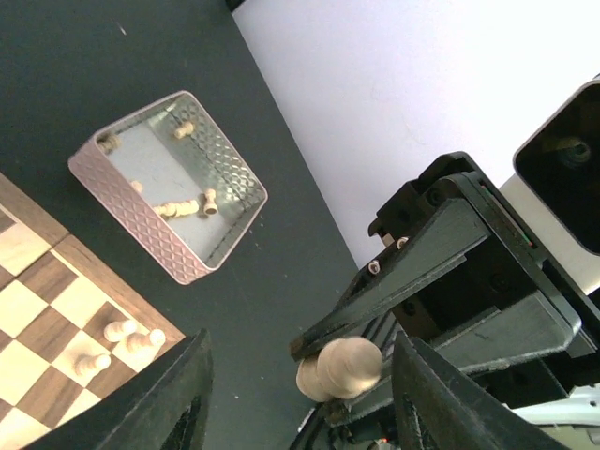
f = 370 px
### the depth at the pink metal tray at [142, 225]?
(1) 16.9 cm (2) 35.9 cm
(2) 35.9 cm

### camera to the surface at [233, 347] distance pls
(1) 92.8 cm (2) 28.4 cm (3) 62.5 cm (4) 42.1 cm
(4) 42.1 cm

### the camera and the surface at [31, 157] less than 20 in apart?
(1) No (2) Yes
(2) Yes

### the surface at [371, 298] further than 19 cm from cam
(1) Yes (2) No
(2) No

